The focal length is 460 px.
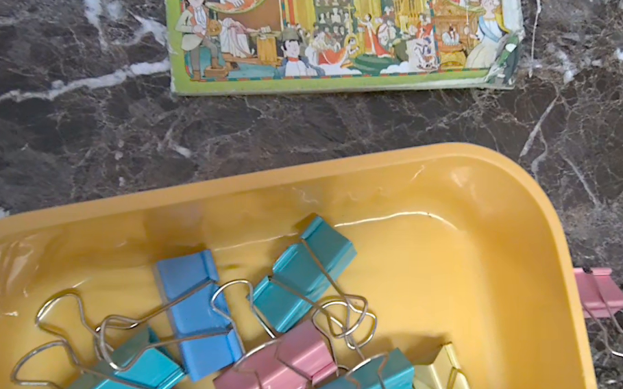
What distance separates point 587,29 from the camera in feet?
0.898

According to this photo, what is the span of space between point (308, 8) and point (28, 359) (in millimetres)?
199

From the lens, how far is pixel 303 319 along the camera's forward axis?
22.5 centimetres

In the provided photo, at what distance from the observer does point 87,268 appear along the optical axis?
22.1 centimetres

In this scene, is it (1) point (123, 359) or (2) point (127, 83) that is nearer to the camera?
(1) point (123, 359)

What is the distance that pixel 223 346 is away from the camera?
21.4 cm

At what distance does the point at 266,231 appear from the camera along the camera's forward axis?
229 millimetres

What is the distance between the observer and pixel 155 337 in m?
0.215

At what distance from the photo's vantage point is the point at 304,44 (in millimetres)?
248

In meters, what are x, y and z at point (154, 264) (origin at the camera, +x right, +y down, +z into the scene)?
(-0.068, 0.031, 0.220)

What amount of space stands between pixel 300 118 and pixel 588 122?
0.175 meters

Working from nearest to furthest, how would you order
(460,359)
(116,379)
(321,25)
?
(116,379), (460,359), (321,25)

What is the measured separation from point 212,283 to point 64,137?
0.091 metres

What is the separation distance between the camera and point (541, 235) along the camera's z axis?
18.7 cm

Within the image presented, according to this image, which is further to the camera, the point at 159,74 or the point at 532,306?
the point at 159,74

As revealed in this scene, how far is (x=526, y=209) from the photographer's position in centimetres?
19.1

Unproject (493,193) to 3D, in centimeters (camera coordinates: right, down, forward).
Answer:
(8.5, 0.0, 20.3)

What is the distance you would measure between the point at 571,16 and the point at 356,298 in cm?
21.2

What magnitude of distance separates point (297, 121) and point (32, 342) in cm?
15.0

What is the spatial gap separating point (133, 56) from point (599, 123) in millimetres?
261

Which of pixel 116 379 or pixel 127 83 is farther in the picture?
pixel 127 83

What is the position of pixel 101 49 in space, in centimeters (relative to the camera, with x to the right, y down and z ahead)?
(-9.5, -6.2, 24.5)

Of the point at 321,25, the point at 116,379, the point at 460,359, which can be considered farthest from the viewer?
the point at 321,25
